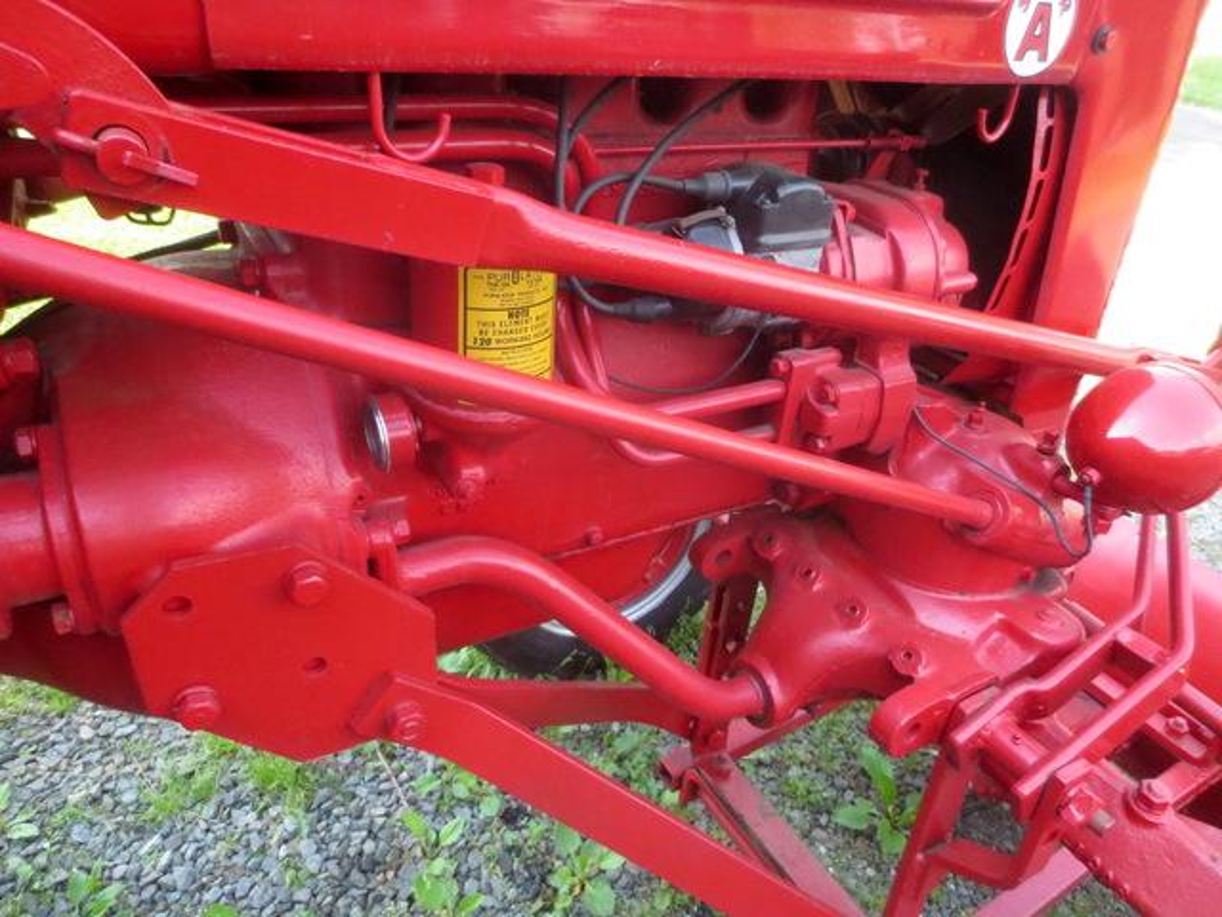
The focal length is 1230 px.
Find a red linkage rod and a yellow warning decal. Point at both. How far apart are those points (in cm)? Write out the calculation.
Red linkage rod: pixel (533, 237), depth ≈ 97.8 cm
Yellow warning decal: pixel (508, 319), depth ≈ 109.6 cm
Difference across the image ≈ 6.0 cm
Depth difference = 109.6 - 97.8 = 11.8 cm
Straight-line distance = √(difference across the image² + depth difference²) = √(6.0² + 11.8²) = 13.2 cm
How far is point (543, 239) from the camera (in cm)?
98.2
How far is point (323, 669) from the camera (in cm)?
111.7
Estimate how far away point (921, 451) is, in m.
1.38
